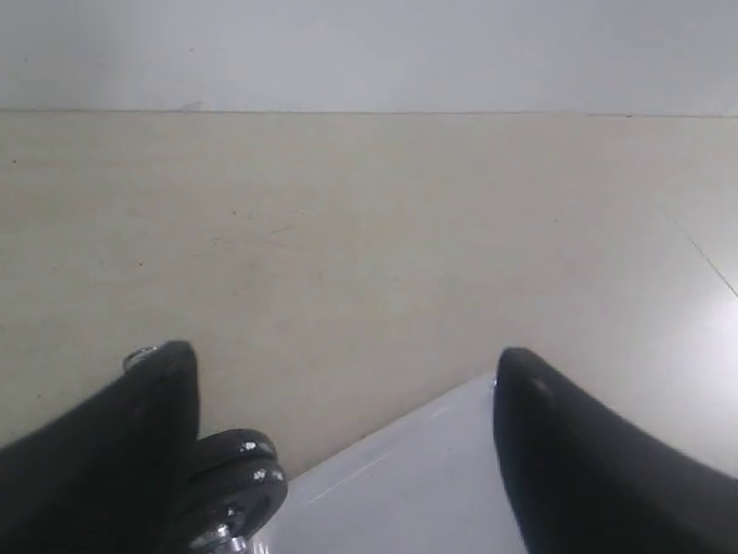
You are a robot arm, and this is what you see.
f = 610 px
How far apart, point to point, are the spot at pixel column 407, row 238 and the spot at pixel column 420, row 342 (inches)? About 4.5 inches.
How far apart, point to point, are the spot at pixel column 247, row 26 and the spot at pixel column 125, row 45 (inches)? About 3.8 inches.
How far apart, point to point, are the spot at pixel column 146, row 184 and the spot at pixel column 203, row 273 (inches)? About 3.6 inches.
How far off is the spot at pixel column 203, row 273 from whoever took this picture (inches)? About 17.7 inches.
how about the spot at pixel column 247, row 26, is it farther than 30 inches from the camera No.
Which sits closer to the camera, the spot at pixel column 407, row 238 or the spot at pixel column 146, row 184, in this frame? The spot at pixel column 146, row 184.
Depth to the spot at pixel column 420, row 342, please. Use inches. About 19.5 inches.
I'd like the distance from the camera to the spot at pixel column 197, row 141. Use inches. About 20.8 inches.
